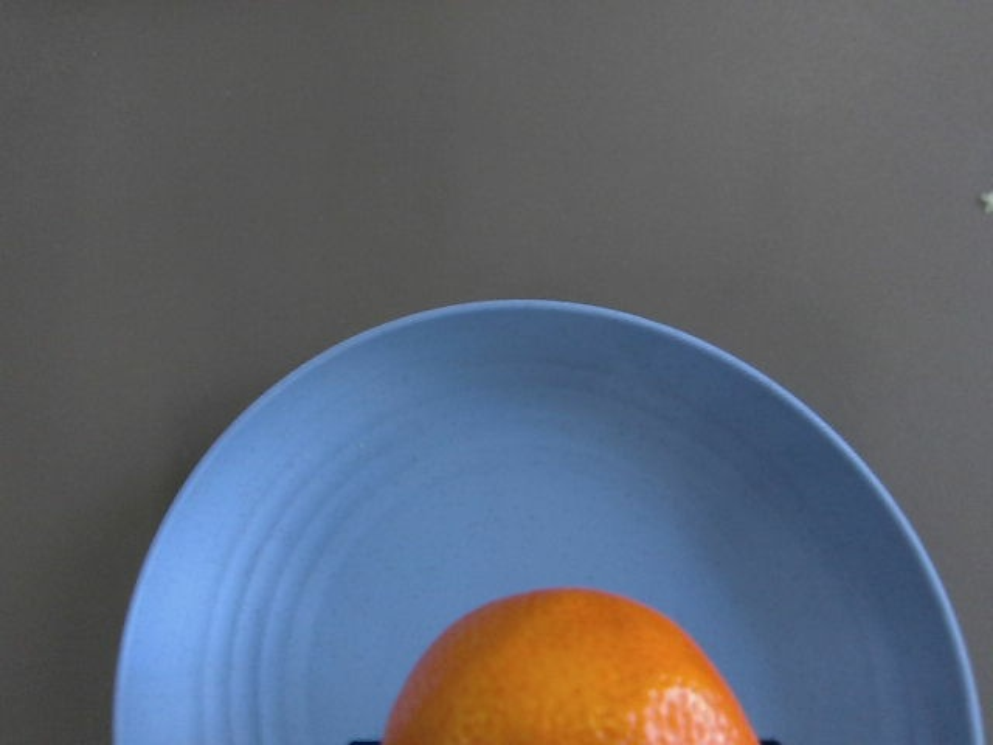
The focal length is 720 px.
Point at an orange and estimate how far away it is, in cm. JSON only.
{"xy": [576, 669], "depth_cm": 13.2}
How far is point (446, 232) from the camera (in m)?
0.241
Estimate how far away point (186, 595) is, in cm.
21.6
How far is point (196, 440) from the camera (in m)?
0.246
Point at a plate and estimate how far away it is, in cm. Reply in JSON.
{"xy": [514, 452], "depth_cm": 22.4}
